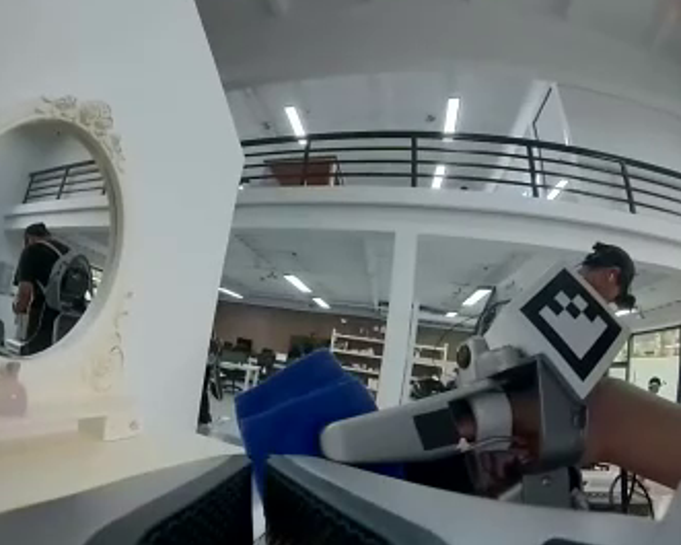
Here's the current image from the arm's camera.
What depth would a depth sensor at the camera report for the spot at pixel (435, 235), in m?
3.16 meters.
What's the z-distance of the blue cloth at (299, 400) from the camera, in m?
0.18 meters.
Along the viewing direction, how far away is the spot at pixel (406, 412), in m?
0.16 meters.
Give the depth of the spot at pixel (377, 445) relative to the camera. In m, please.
0.15 meters.
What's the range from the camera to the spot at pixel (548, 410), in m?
0.14 meters.
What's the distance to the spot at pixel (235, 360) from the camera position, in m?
5.48 meters.
